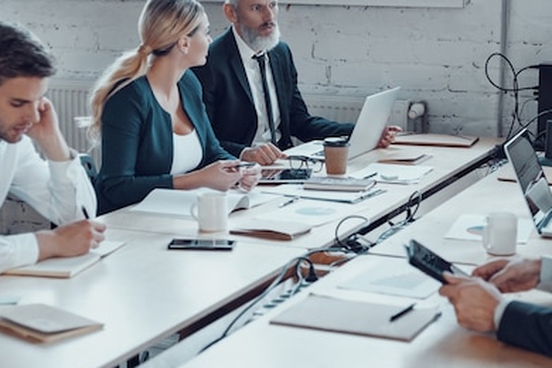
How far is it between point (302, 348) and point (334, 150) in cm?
167

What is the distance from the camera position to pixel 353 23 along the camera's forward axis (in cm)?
488

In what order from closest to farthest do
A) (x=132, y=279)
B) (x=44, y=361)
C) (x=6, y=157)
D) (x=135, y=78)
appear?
(x=44, y=361)
(x=132, y=279)
(x=6, y=157)
(x=135, y=78)

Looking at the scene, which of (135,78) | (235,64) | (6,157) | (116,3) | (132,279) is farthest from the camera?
(116,3)

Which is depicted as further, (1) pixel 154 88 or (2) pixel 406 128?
(2) pixel 406 128

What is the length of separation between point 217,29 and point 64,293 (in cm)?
297

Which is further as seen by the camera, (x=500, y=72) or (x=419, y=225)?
(x=500, y=72)

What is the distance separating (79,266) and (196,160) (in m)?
1.35

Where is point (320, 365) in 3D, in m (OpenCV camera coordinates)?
(0.08, 0.31, 1.89)

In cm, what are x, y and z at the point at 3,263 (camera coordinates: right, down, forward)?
(-59, 17, 245)

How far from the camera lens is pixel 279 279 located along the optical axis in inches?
96.7

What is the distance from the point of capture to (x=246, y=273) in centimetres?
246

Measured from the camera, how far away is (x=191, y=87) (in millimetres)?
3946

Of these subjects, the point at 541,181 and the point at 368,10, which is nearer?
the point at 541,181

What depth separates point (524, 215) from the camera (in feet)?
10.2

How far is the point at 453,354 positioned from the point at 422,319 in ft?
0.57

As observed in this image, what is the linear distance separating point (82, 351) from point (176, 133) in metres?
1.84

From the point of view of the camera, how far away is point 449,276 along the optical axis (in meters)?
2.13

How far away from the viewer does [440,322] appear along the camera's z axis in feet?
6.95

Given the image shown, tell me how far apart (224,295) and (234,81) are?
2223 millimetres

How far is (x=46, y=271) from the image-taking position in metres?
2.45

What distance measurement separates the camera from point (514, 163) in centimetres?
298

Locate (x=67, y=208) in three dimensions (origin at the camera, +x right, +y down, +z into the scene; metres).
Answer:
(-0.56, 0.07, 3.03)
